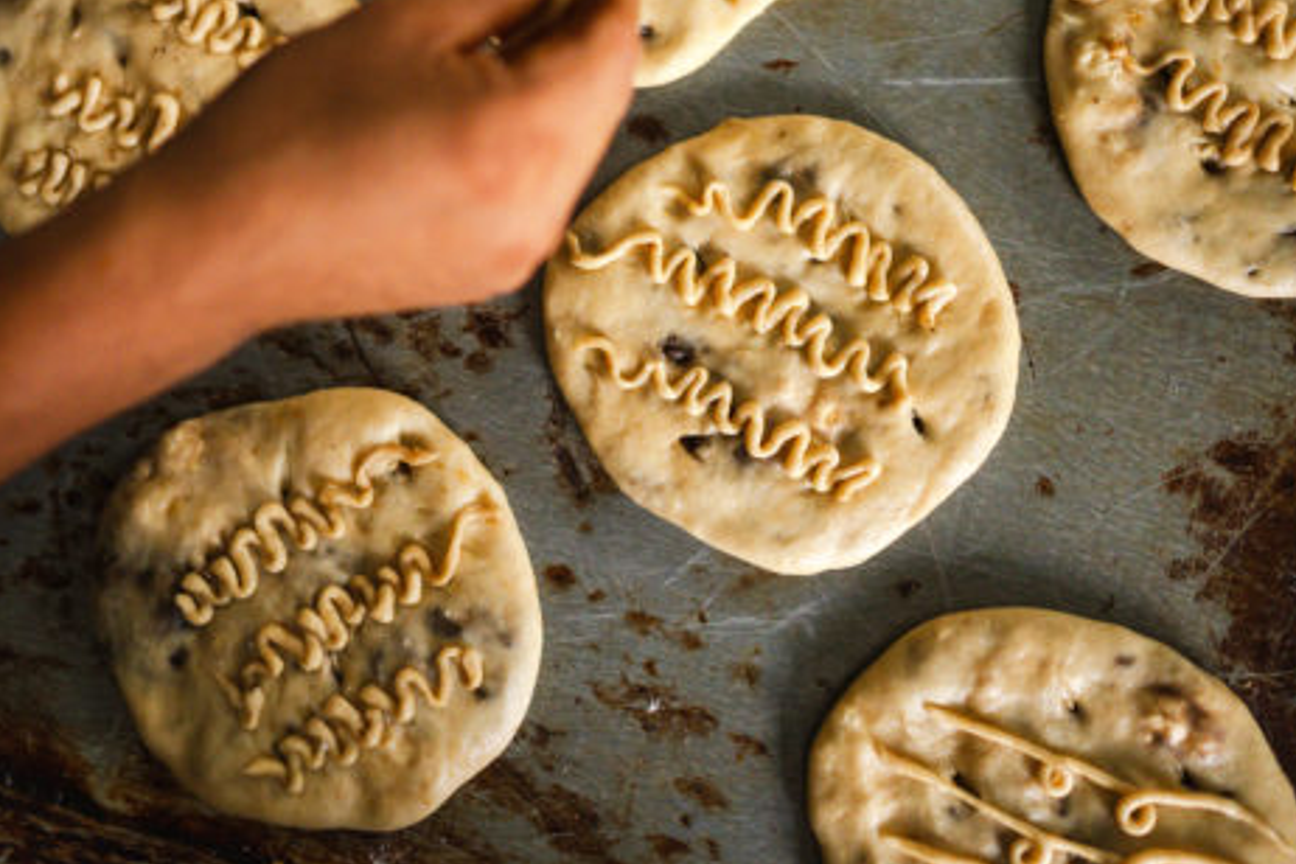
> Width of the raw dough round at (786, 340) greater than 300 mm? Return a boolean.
False
